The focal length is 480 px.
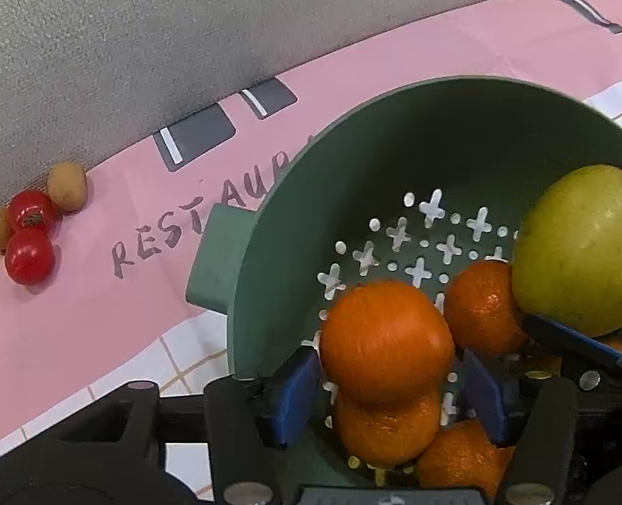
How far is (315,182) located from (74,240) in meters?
0.15

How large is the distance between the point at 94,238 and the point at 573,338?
0.23 metres

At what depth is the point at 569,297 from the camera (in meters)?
0.15

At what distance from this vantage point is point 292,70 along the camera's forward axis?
27.6cm

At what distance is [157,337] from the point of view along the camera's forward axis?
0.698 feet

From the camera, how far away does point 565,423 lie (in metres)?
0.07

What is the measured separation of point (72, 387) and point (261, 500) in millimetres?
182

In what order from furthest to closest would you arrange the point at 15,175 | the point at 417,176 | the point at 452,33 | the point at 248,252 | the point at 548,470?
the point at 452,33
the point at 15,175
the point at 417,176
the point at 248,252
the point at 548,470

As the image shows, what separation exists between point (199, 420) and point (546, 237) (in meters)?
0.13

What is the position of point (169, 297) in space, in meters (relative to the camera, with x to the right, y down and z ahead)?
(-0.068, 0.021, 0.220)

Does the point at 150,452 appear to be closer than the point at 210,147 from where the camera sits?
Yes

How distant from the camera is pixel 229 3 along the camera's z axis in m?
0.23

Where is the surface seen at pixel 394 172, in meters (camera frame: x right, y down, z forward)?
(0.035, -0.034, 0.198)

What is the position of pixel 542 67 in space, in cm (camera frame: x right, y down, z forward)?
(14.7, -12.1, 26.6)

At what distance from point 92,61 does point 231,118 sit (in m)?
0.09

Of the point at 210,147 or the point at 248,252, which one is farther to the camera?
the point at 210,147

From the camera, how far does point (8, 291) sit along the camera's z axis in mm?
231

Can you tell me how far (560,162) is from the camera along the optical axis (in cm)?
19.3

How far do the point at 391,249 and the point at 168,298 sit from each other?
0.11m

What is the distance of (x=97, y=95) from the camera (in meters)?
0.23

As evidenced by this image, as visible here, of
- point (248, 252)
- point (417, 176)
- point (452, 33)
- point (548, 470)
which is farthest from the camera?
point (452, 33)

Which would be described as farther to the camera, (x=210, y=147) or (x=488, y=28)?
(x=488, y=28)

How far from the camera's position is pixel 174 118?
0.882 feet
